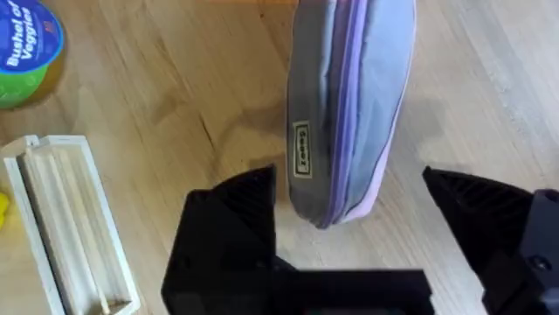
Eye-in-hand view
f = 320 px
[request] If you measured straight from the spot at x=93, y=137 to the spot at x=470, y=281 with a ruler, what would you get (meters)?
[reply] 0.374
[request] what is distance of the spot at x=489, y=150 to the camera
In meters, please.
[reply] 0.251
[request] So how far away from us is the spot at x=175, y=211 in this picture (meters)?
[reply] 0.312
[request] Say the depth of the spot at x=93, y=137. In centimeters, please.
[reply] 33.0
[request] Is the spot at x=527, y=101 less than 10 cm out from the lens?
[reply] No
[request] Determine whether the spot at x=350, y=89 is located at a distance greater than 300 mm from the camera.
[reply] No
